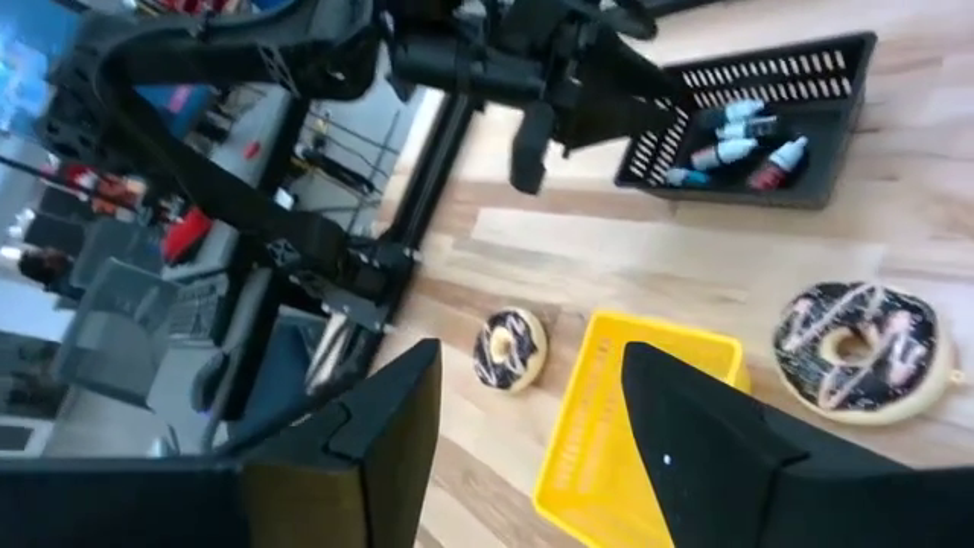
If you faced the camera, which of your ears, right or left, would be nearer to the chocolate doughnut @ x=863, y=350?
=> Left.
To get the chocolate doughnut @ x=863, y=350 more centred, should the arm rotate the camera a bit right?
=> Yes.
